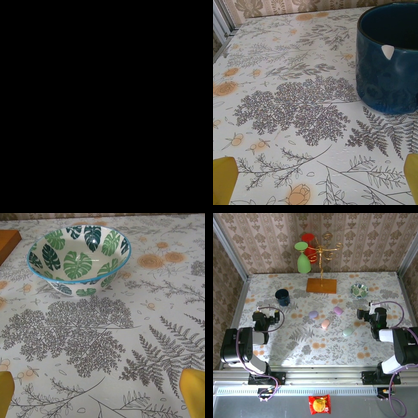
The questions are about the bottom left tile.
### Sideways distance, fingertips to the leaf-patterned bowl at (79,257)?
left 0.02 metres

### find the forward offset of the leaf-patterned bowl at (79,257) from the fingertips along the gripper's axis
about 0.19 metres

